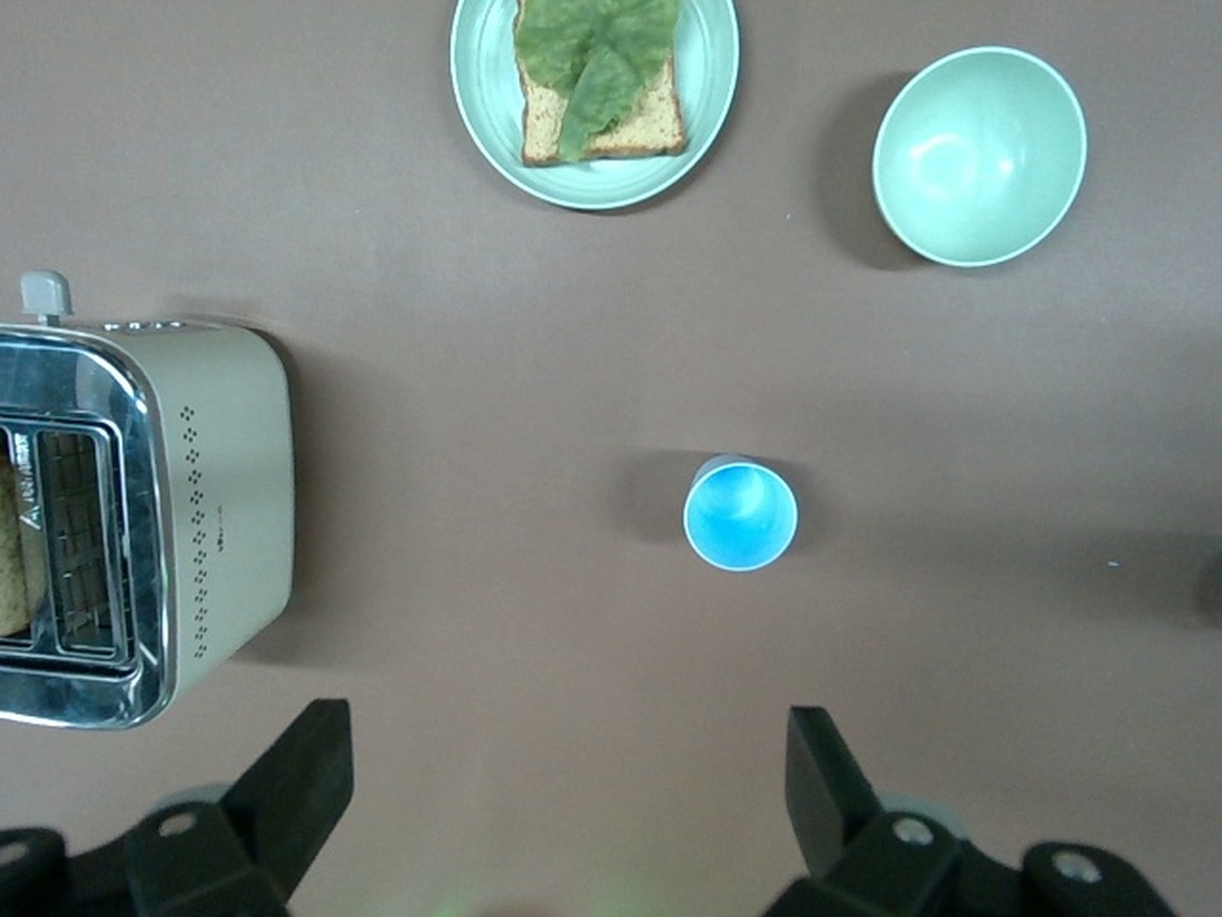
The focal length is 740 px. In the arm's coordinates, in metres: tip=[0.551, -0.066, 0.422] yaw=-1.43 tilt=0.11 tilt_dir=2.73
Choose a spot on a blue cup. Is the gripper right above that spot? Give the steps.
Blue cup: pixel (739, 511)
Going straight down, the gripper lands at: (634, 449)
Offset right in the picture ≈ 0.083 m
Offset up in the picture ≈ -0.049 m
Picture right, in the arm's axes = (cos(yaw), sin(yaw)) = (cos(-1.43), sin(-1.43)) = (0.140, -0.990)
Picture up, in the arm's axes = (-sin(yaw), cos(yaw)) = (0.990, 0.140)
Move = offset right × picture right + offset up × picture up = 0.083 × (0.140, -0.990) + (-0.049) × (0.990, 0.140) = (-0.037, -0.089) m
Goal = tip + move = (0.551, -0.066) + (-0.037, -0.089) = (0.514, -0.155) m
Length of the move = √((-0.037)² + (-0.089)²) = 0.096 m
Lined up (within 0.02 m)? 0.096 ≥ 0.02, so no
